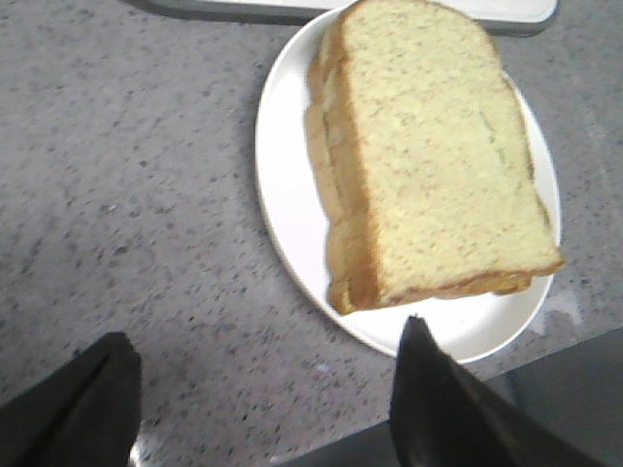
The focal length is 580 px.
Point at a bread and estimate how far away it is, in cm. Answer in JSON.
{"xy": [416, 127], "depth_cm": 26.3}
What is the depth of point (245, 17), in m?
0.284
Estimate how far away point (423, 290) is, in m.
0.246
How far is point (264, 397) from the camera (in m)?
0.245
